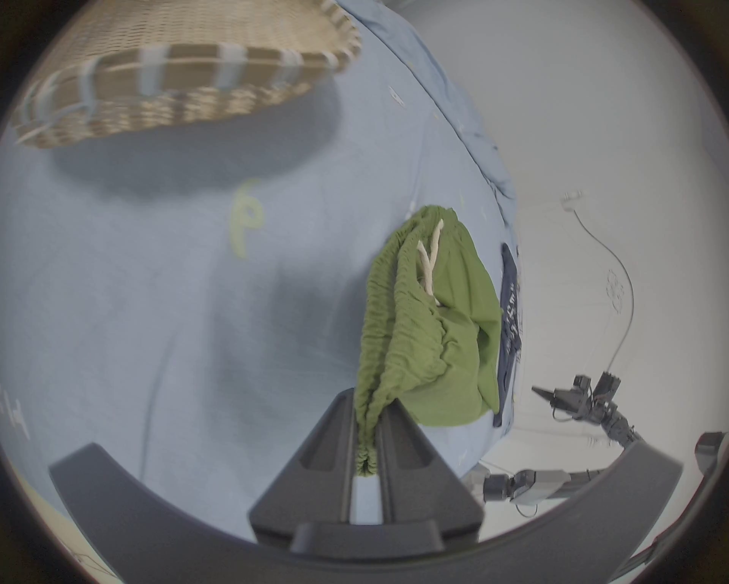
Prompt: Pixel (307, 342) is how far from the camera?
Response: 5.0 in

Prompt: What is the distance between the camera and pixel (276, 344)?
Response: 4.4 in

Prompt: For my depth test, please say which of pixel (265, 209) and pixel (395, 417) is the farther object.
Response: pixel (265, 209)

Prompt: What's the as-the-crow-flies distance from pixel (259, 296) to pixel (307, 342)?
Response: 1.7 in

Prompt: Please tell me the depth of pixel (259, 296) as seen from the camera.
Response: 4.3 in

Prompt: Say the depth of pixel (481, 149).
Response: 21.3 in

Prompt: If you measured straight from pixel (395, 417) to pixel (481, 149) with a ruler, what would you get?
Response: 32.8 in

